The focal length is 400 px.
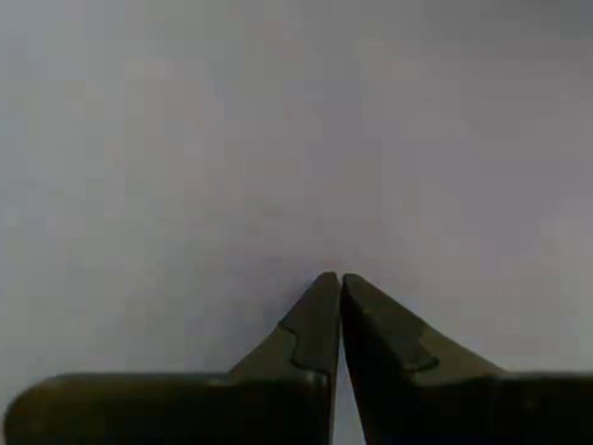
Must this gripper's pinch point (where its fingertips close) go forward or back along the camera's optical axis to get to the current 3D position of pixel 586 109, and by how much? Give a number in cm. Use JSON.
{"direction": "forward", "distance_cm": 2.5}

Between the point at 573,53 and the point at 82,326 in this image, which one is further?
the point at 573,53

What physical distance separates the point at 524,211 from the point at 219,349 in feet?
0.33

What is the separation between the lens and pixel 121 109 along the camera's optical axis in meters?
0.11

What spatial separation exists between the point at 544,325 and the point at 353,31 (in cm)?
10.8

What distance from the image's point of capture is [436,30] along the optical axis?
132 mm

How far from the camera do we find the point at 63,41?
11.4 centimetres

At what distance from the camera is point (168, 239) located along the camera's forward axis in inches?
4.23

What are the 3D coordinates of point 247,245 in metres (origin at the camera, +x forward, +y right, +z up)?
(0.110, -0.013, -0.006)

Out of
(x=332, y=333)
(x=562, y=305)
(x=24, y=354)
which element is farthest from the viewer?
(x=562, y=305)

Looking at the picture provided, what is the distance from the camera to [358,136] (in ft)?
0.40

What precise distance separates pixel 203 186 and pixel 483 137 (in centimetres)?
8.9

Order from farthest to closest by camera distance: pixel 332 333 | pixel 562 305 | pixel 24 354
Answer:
pixel 562 305, pixel 24 354, pixel 332 333

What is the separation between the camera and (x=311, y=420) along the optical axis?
0.117ft

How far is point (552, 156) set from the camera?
5.06 inches

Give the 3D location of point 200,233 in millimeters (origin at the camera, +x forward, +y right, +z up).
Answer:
(109, -26, -3)

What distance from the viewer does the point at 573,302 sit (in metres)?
0.12

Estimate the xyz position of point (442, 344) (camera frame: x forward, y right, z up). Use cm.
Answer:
(6.6, 2.4, -2.0)

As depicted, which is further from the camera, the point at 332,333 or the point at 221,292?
the point at 221,292

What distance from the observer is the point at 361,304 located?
0.273ft

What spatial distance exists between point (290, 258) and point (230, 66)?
6.0cm

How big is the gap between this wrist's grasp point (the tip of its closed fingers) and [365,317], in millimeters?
30

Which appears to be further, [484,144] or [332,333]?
[484,144]

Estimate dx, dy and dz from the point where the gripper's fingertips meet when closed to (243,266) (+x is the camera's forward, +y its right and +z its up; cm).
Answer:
(0.0, -2.7, 0.8)

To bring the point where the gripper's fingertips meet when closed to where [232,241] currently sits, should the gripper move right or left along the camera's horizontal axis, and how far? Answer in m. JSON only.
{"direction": "left", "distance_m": 0.030}

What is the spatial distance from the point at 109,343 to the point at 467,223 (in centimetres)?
10.5
